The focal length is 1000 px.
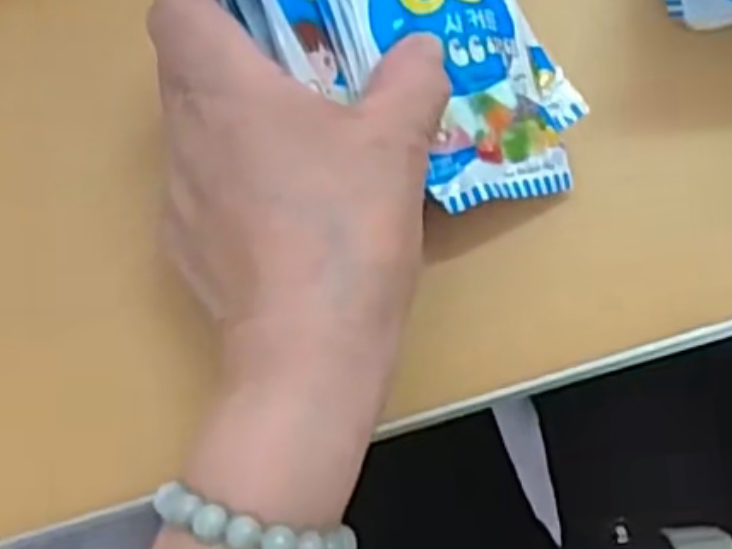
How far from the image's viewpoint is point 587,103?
35.3 cm

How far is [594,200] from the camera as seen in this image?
0.353 metres

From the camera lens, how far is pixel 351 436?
28.0cm

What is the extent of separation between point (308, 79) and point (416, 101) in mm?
33

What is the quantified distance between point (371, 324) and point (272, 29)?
0.094m

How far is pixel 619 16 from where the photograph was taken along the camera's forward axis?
1.168 feet

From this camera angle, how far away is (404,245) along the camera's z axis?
28.8 centimetres

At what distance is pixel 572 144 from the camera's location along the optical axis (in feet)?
1.153

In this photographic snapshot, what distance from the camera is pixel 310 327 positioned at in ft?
0.899

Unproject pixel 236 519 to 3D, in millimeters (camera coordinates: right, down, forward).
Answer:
(-33, 64, 271)

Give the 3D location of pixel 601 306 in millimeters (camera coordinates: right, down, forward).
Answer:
(86, 12, 356)

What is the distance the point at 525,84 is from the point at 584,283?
0.246 ft

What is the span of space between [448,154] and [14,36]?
182 mm

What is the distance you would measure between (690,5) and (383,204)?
153mm

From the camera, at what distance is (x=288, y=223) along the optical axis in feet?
0.920

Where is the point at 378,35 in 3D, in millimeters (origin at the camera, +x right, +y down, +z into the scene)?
(5, -79, 326)

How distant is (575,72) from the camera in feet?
1.170
